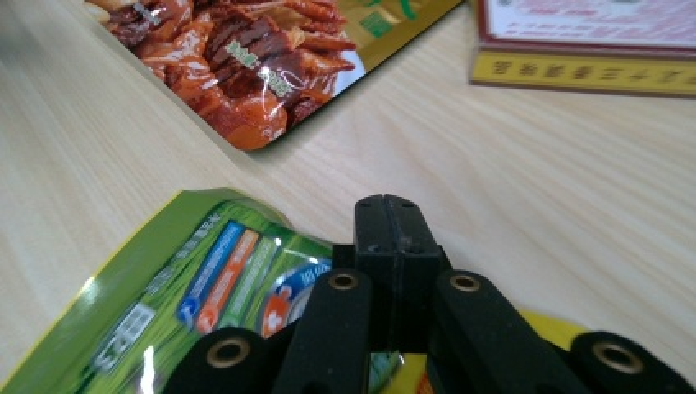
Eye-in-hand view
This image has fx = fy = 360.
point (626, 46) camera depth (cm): 14.9
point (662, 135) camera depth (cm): 15.3
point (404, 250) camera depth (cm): 7.5
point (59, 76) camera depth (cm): 19.3
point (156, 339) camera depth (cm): 10.8
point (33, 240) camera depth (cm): 14.4
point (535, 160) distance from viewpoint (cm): 15.0
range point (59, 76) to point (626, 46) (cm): 27.7
